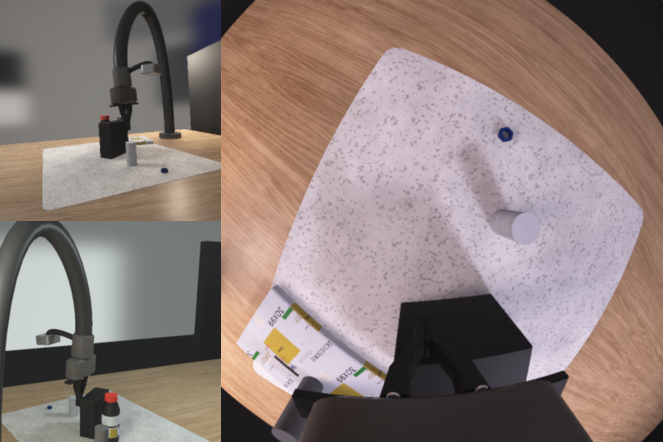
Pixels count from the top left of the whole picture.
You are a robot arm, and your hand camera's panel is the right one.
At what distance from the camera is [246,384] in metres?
0.207

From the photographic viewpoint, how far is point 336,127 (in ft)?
0.653

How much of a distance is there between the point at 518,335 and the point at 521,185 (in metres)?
0.137

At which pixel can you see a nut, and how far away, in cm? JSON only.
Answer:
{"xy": [508, 132], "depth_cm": 21.4}

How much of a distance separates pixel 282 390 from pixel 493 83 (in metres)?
0.454

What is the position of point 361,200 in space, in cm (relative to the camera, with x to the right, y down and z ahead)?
(-7.2, -1.9, 20.7)

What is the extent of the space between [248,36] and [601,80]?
0.462 metres

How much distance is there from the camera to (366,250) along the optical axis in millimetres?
212

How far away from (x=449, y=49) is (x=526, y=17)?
123 mm

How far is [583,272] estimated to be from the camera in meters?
0.242

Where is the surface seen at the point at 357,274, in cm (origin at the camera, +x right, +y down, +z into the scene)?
(-7.9, 5.1, 21.3)

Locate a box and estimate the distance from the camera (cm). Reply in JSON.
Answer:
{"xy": [471, 336], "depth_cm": 15.4}

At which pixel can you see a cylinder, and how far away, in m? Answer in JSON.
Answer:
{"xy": [515, 226], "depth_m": 0.170}

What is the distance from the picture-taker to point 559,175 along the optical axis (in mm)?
228

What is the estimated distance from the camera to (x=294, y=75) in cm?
18.7

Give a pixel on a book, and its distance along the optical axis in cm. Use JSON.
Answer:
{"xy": [305, 350], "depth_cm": 20.1}

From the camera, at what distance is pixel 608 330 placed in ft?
0.851

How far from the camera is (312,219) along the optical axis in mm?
203
